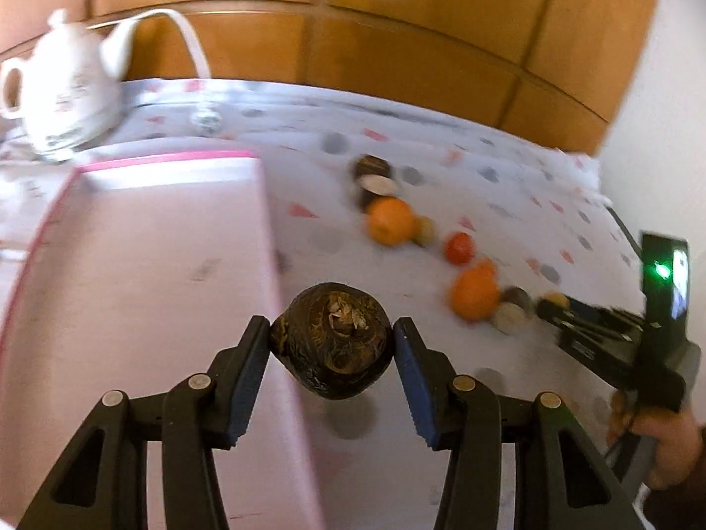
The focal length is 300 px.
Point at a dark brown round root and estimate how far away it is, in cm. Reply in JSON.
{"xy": [334, 338], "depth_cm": 10.2}
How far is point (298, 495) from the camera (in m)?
0.113
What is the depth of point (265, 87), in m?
0.401
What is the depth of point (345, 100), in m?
0.445
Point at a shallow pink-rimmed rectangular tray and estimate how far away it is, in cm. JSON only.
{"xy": [149, 269], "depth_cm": 19.1}
